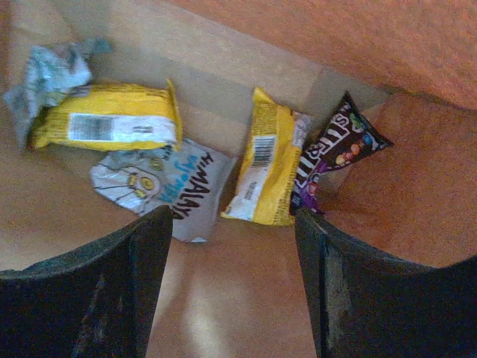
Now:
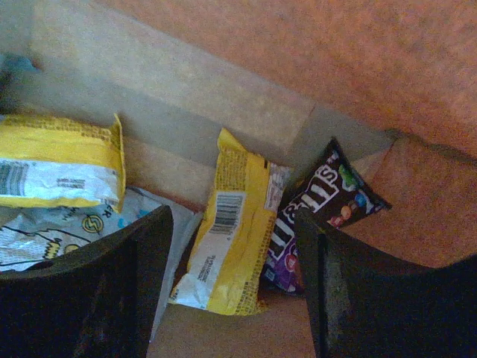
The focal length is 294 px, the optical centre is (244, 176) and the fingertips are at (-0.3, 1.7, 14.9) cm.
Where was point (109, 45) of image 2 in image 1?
[164, 29]
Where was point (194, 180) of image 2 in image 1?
[229, 134]
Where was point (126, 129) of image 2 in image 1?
[177, 92]
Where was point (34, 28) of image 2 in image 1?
[110, 19]
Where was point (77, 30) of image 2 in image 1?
[141, 19]
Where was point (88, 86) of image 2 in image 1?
[148, 62]
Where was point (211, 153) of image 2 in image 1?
[243, 111]
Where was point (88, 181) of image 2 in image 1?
[155, 127]
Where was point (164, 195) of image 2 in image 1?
[207, 145]
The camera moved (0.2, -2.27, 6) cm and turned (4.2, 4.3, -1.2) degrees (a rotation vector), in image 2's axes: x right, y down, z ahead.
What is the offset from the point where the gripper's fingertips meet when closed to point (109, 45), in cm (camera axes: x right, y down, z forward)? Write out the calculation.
Same point in image 1: (164, 29)
Lens distortion: small
Corrected for the turn = (164, 29) rotated by (-4.2, -4.3, 1.2) degrees = (146, 50)
Parallax in x = 146 - 109 = 37 px
Pixels from centre = 146 - 244 = -98 px
Depth = (focal length · move right - pixels from centre · move ahead) / parallax = (294 · 0.2 - (-98) · 6) / 37 = (58.8 - (-588)) / 37 = 646.8 / 37 = 17.5 cm
Right of the camera = (x - centre x) · depth / focal length = (109 - 244) · 17.5 / 294 = -8.0 cm
Down from the camera = (y - centre y) · depth / focal length = (45 - 176) · 17.5 / 294 = -7.8 cm
Offset = (right, down, depth) - fingertips = (-8.0, -7.8, 17.5) - (-0.3, 1.7, 14.9) = (-7.7, -9.5, 2.6) cm
Is that point where the fingertips would close? no
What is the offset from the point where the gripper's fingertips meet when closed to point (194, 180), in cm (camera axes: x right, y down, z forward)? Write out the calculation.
Same point in image 1: (229, 134)
Lens distortion: small
Corrected for the turn = (229, 134) rotated by (-4.2, -4.3, 1.2) degrees = (208, 155)
Parallax in y = 155 - 180 = -25 px
Pixels from centre = 155 - 176 = -21 px
Depth = (focal length · move down - pixels from centre · move ahead) / parallax = (294 · (-2.27) - (-21) · 6) / (-25) = (-667.38 - (-126)) / (-25) = -541.38 / (-25) = 21.7 cm
Right of the camera = (x - centre x) · depth / focal length = (194 - 244) · 21.7 / 294 = -3.7 cm
Down from the camera = (y - centre y) · depth / focal length = (180 - 176) · 21.7 / 294 = 0.3 cm
Offset = (right, down, depth) - fingertips = (-3.7, 0.3, 21.7) - (-0.3, 1.7, 14.9) = (-3.4, -1.4, 6.8) cm
Is that point where the fingertips would close? no
